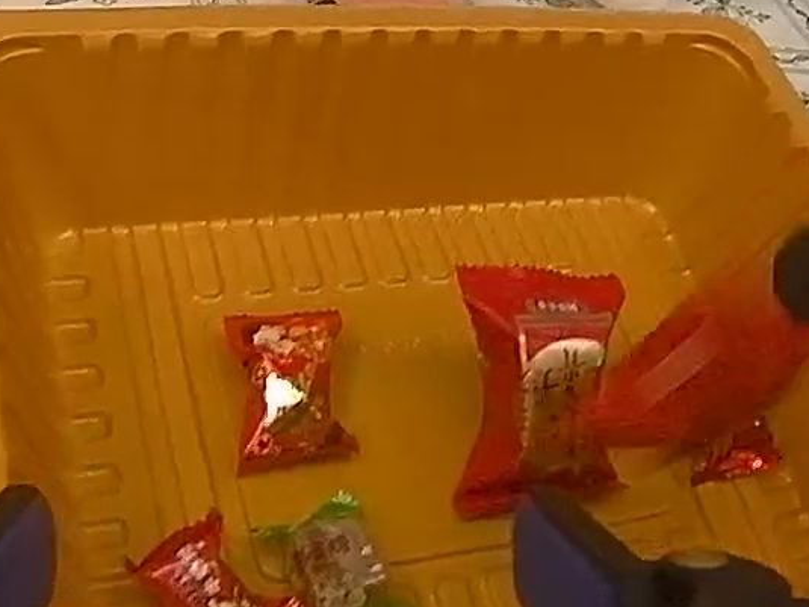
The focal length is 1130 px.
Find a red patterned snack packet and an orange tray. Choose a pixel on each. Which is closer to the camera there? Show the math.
Red patterned snack packet: at (288, 351), depth: about 30.5 cm
Orange tray: at (145, 174), depth: about 34.1 cm
Compare the depths: 30.5 < 34.1
Closer: red patterned snack packet
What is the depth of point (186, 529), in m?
0.262
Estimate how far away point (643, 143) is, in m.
0.385
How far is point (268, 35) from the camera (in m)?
0.325
